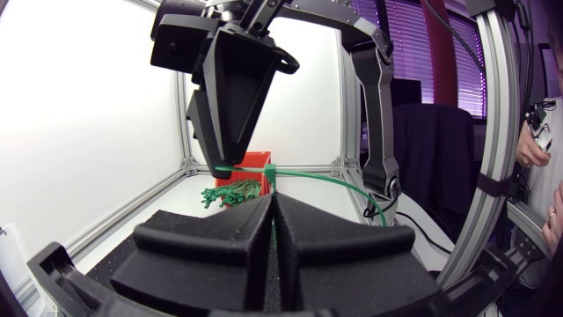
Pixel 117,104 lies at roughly 492 mm from the camera.
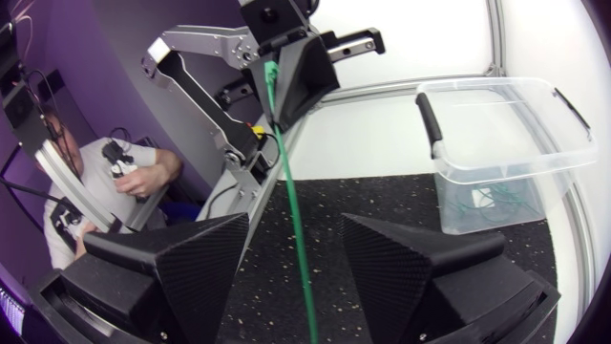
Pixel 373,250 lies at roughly 75 mm from the camera.
